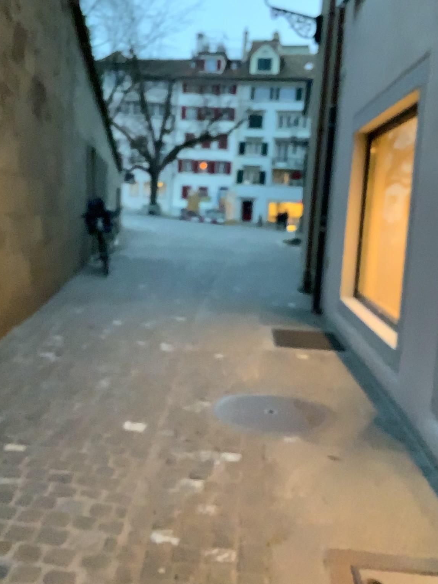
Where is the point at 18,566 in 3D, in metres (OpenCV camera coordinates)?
(-0.67, 0.91, 2.10)

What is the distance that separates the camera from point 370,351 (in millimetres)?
4698

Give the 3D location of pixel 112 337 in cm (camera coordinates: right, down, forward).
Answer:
(-86, 36, 500)

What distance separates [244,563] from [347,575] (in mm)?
348

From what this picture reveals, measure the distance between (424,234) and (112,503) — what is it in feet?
7.28

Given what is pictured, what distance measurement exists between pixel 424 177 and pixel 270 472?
6.13 feet

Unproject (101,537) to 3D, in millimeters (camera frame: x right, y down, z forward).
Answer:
(-432, 897, 2315)

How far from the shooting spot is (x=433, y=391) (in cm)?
331

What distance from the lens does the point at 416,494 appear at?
284 cm

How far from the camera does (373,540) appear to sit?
2409 mm

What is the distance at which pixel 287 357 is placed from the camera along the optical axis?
495 centimetres

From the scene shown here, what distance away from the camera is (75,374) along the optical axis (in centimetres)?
413

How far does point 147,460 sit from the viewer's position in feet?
9.80

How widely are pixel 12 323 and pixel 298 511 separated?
313 centimetres

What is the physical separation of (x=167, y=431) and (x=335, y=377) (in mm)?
1657

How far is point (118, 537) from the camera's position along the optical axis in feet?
7.64

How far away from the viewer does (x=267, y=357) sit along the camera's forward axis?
4907 millimetres
